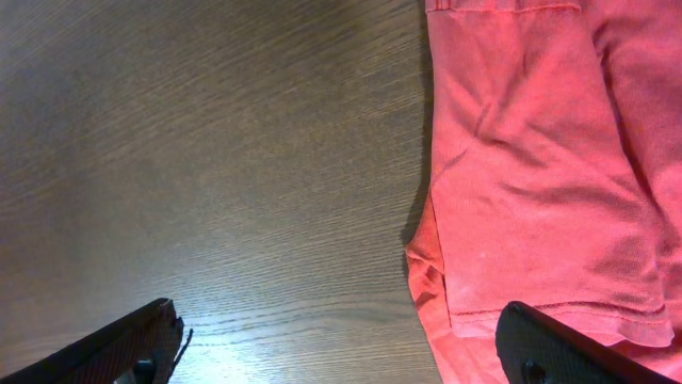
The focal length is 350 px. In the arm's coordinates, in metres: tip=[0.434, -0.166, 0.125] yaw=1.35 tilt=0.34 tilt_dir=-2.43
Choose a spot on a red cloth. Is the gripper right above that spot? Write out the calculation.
Red cloth: at (550, 230)
Spot straight below the gripper: (395, 200)
Gap right in the image ≈ 0.087 m
Gap up in the image ≈ -0.009 m
Image right, in the arm's axes = (cos(yaw), sin(yaw)) = (cos(1.35), sin(1.35)) = (0.219, 0.976)
Image up, in the arm's axes = (-sin(yaw), cos(yaw)) = (-0.976, 0.219)
Move = gap right * image right + gap up * image up = 0.087 * (0.219, 0.976) + (-0.009) * (-0.976, 0.219) = (0.028, 0.083) m
New position = tip + move = (0.434, -0.166) + (0.028, 0.083) = (0.462, -0.083) m
Distance to move = sqrt(0.028^2 + 0.083^2) = 0.088 m
Lined up (within 0.02 m)? 0.088 >= 0.02, so no
